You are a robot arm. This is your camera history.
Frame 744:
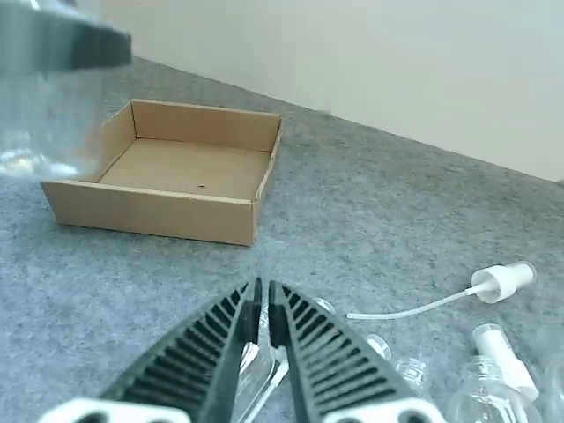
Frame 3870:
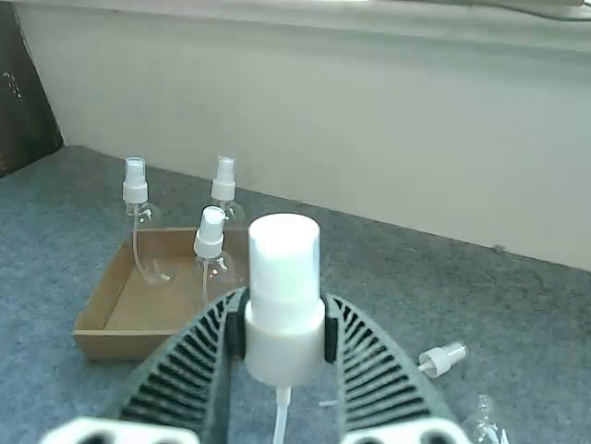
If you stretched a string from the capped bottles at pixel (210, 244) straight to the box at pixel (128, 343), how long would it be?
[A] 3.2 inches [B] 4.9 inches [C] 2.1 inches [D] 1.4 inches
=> [B] 4.9 inches
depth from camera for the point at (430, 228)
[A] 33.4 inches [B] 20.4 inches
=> [B] 20.4 inches
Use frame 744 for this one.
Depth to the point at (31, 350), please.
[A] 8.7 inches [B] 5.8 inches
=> [A] 8.7 inches
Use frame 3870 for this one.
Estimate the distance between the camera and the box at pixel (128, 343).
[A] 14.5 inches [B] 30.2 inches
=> [A] 14.5 inches
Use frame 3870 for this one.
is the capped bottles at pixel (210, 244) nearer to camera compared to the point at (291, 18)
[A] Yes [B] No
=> [A] Yes
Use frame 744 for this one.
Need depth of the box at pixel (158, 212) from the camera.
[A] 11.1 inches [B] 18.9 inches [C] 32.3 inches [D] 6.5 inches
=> [A] 11.1 inches
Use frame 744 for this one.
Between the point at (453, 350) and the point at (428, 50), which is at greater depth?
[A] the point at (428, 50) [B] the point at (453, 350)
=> [A] the point at (428, 50)
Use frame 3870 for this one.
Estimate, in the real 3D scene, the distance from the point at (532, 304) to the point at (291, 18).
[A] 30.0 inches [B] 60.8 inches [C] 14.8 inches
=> [C] 14.8 inches
